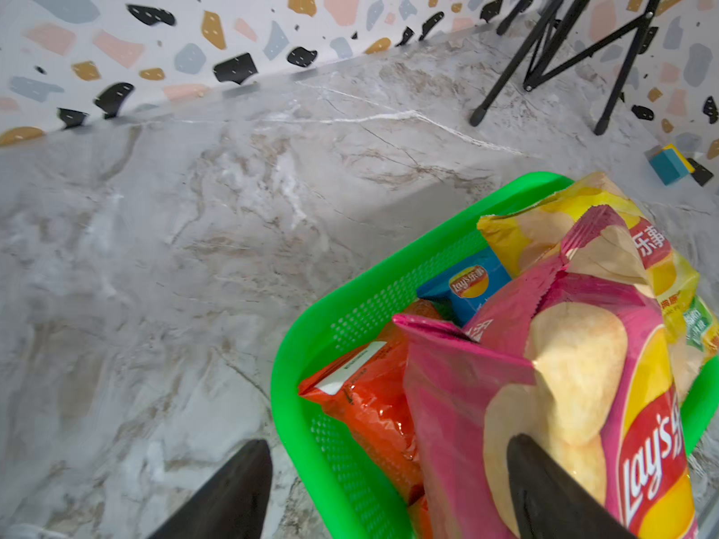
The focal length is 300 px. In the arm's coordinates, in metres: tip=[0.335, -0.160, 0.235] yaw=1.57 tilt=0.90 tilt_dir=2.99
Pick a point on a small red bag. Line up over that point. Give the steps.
Small red bag: at (369, 400)
Going straight down, the gripper lands at: (350, 435)
Offset right in the image ≈ 0.011 m
Offset up in the image ≈ 0.022 m
Image right, in the arm's axes = (cos(yaw), sin(yaw)) = (cos(1.57), sin(1.57)) = (0.001, 1.000)
Image up, in the arm's axes = (-sin(yaw), cos(yaw)) = (-1.000, 0.001)
Move = offset right × image right + offset up × image up = 0.011 × (0.001, 1.000) + 0.022 × (-1.000, 0.001) = (-0.022, 0.011) m
New position = tip + move = (0.335, -0.160) + (-0.022, 0.011) = (0.313, -0.149) m
Length of the move = √((-0.022)² + 0.011²) = 0.025 m
Already lined up (within 0.02 m)? 0.025 ≥ 0.02, so no
